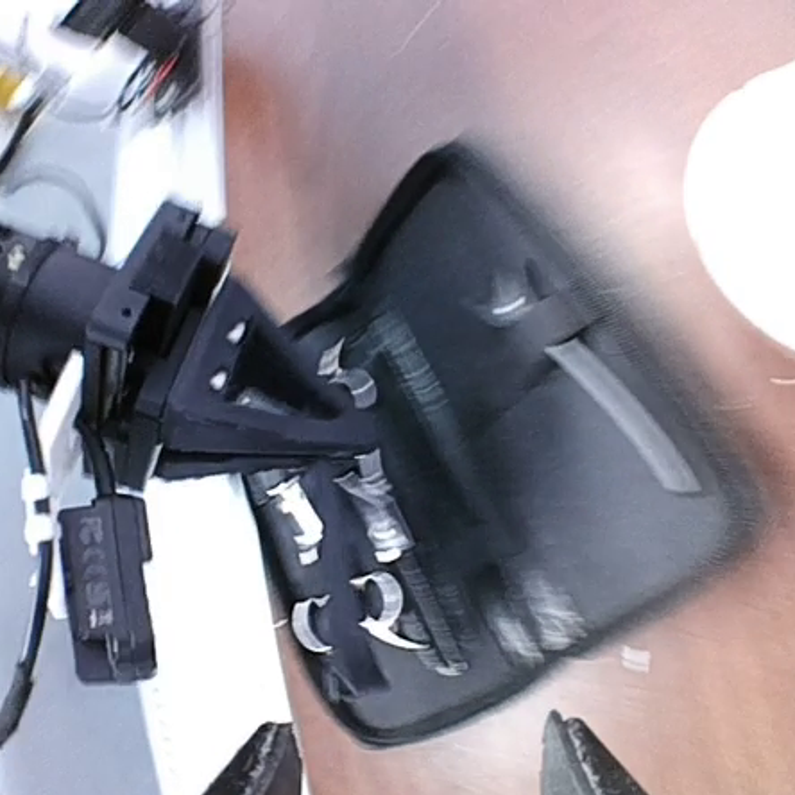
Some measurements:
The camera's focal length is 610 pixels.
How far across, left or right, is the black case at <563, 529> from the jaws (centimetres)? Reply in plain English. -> For the fingers to line up with the black case at <563, 529>, the hand should shift 5.8 centimetres right.
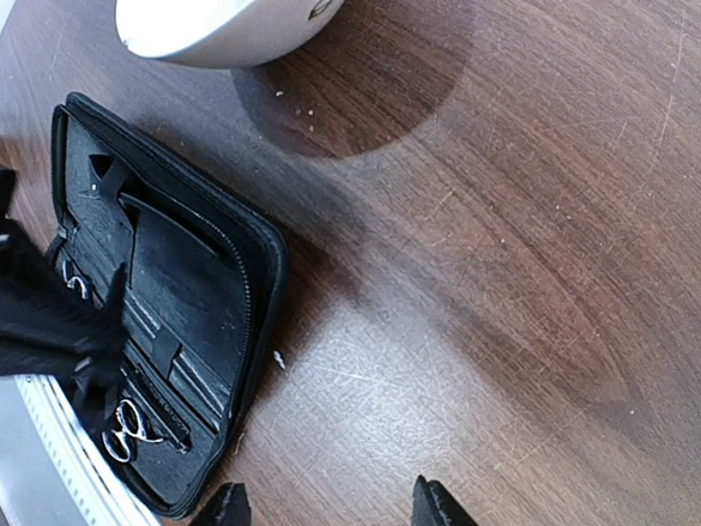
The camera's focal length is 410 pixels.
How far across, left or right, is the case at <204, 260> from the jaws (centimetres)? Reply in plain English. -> For the fingers to line up with the case at <204, 260>, the hand should shift 5.5 centimetres left.
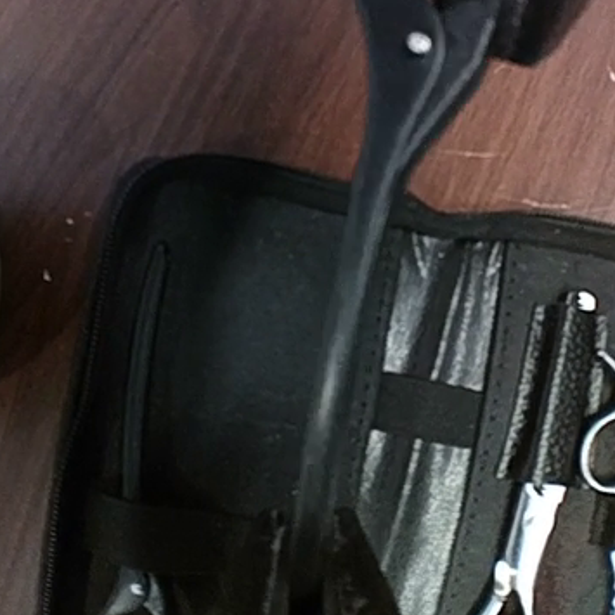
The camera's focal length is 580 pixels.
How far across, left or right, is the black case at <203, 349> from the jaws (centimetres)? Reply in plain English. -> For the fingers to line up with the black case at <203, 349>, the hand should shift 2.9 centimetres left.
